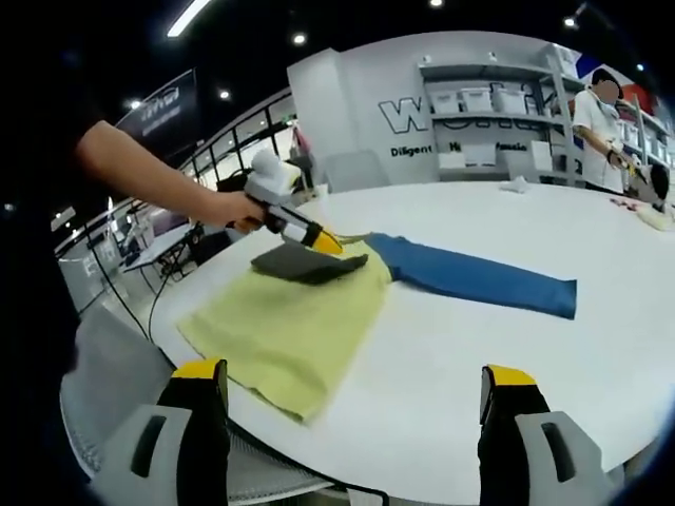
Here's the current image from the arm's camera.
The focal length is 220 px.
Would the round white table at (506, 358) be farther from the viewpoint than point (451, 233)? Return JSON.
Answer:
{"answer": false}
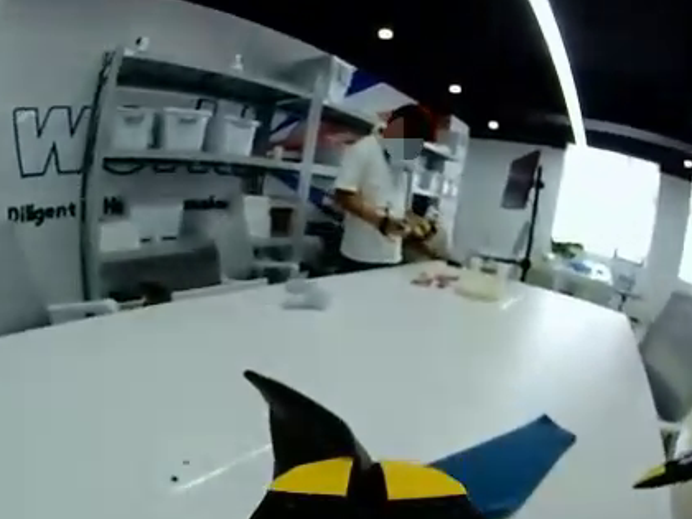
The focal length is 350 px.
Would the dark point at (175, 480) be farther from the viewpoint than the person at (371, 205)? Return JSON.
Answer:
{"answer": false}
